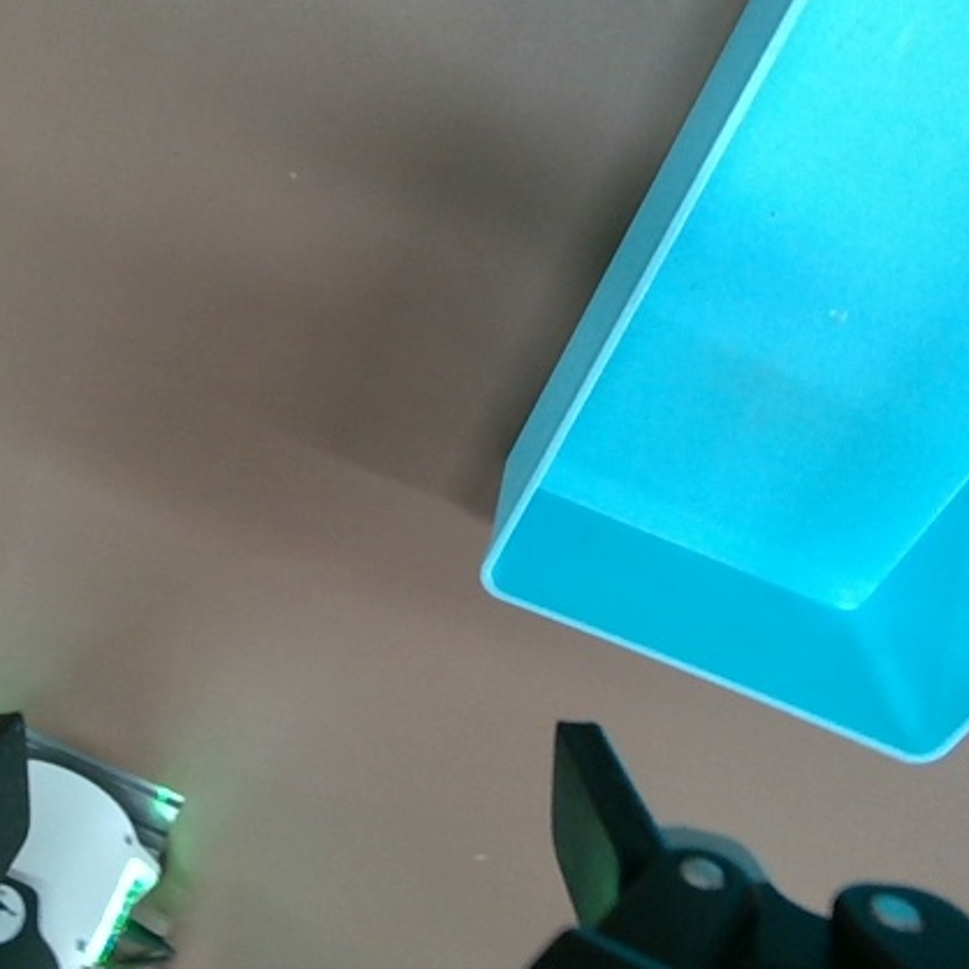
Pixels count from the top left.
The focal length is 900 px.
(1) Does aligning the hand with the blue box at (803, 457) involve moving right? Reply YES or NO.
Solution: YES
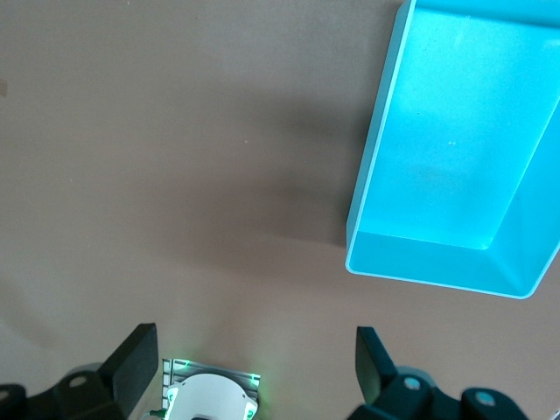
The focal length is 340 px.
(2) Does aligning the hand with the blue box at (456, 206) involve moving right? Reply YES or NO.
Solution: YES
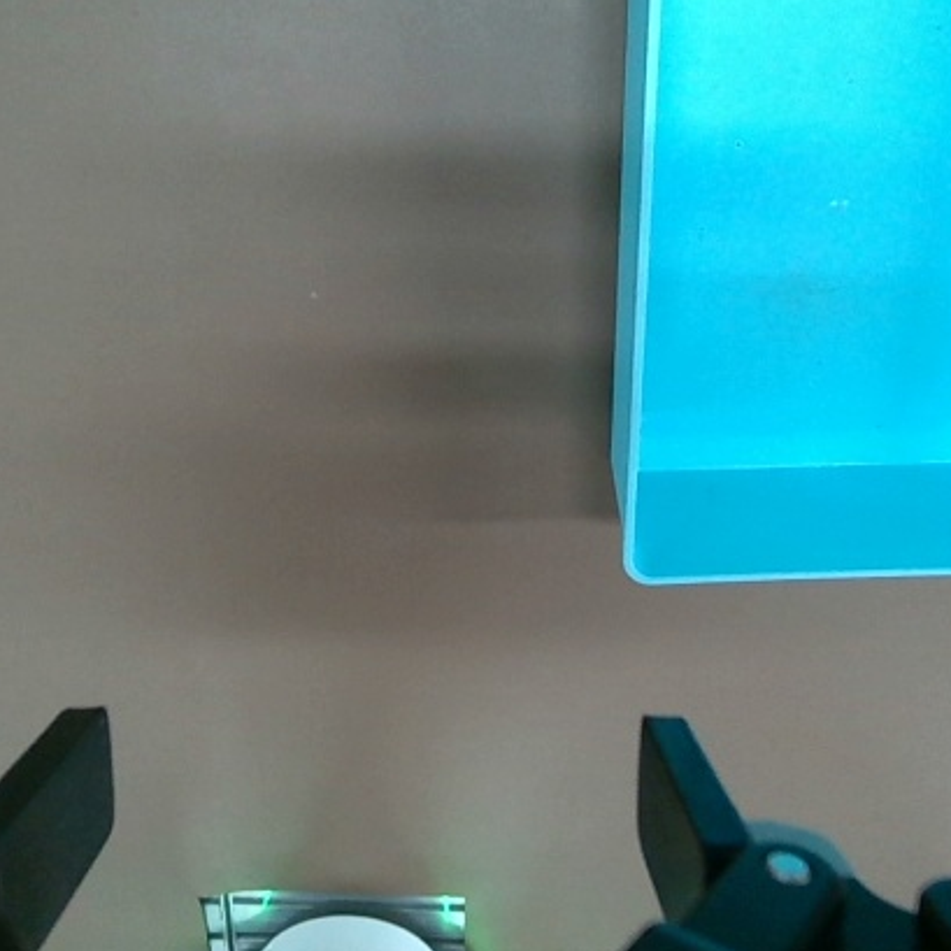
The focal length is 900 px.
(3) Does aligning the hand with the blue box at (898, 261) involve moving right? Reply YES or NO.
Solution: YES
